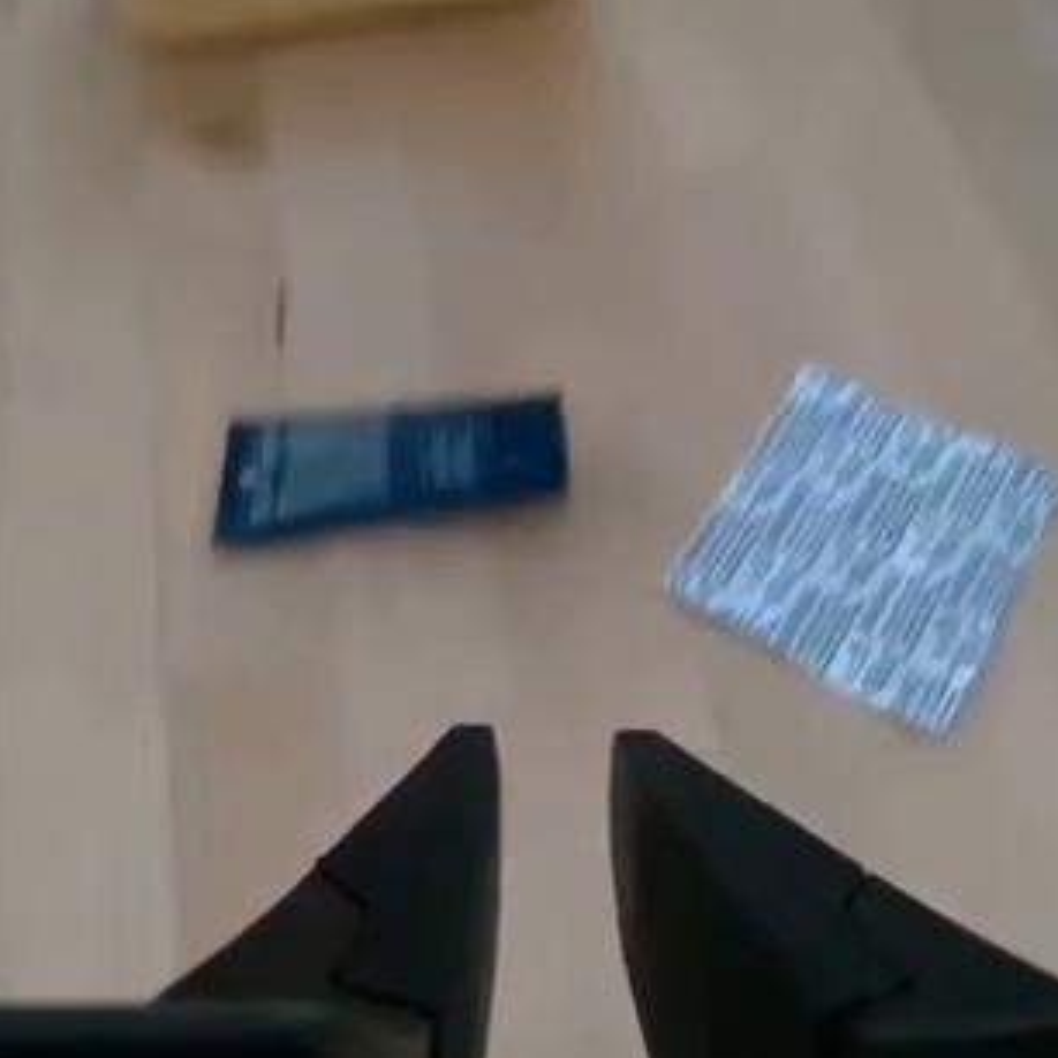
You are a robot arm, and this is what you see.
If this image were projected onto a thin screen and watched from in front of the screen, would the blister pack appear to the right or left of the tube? right
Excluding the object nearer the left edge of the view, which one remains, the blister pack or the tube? the blister pack
